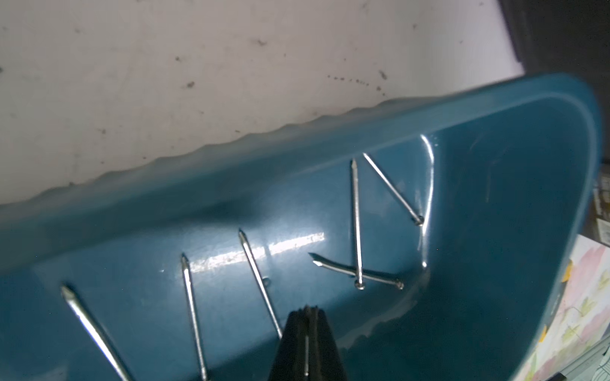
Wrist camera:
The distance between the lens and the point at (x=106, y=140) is 8.2 centimeters.
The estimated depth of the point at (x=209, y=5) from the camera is 8.1 centimeters.
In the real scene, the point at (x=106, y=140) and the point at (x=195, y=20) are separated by 4.7 centimeters, point to point.
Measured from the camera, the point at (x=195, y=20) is 8.1 centimeters away.
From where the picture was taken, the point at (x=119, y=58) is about 7.7 centimeters away.
